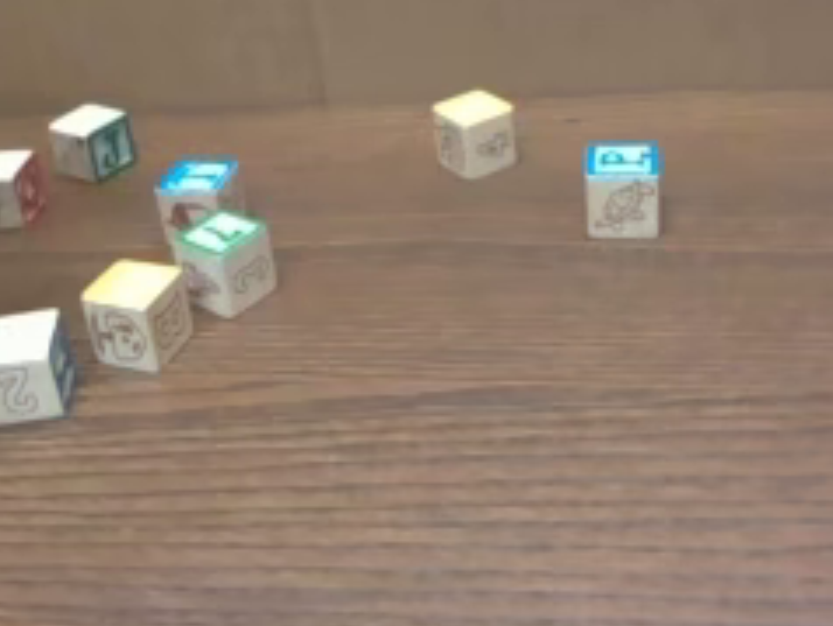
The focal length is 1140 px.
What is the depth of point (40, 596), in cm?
34.4
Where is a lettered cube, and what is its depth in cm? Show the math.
Position in the image: (225, 246)
Edge pixels: (214, 219), (244, 308)
Apparent size = √((244 − 214)² + (308 − 219)²) = 94 px
Actual size ≈ 3.9 cm
Depth = focal length × actual size ÷ apparent size = 1140 × 3.9 ÷ 94 = 47.3 cm
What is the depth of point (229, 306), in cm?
46.7
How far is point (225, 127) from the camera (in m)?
0.65
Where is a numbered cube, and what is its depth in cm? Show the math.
Position in the image: (22, 368)
Edge pixels: (12, 315), (29, 422)
Apparent size = √((29 − 12)² + (422 − 315)²) = 108 px
Actual size ≈ 4.0 cm
Depth = focal length × actual size ÷ apparent size = 1140 × 4.0 ÷ 108 = 42.2 cm
